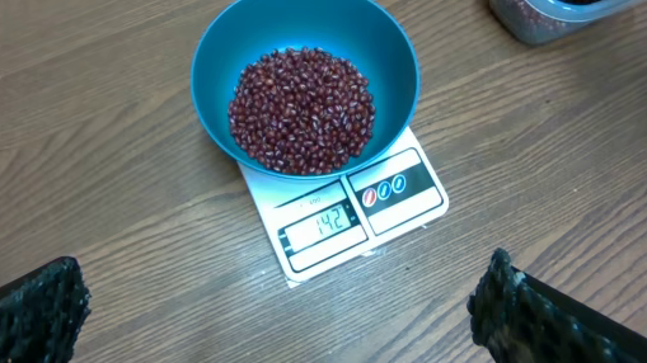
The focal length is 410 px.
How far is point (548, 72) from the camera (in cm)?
41.7
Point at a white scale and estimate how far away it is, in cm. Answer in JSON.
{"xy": [332, 217], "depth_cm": 34.4}
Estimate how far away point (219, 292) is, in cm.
33.8
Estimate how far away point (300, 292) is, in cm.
33.7
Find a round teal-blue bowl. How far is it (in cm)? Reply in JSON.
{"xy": [292, 14], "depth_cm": 35.7}
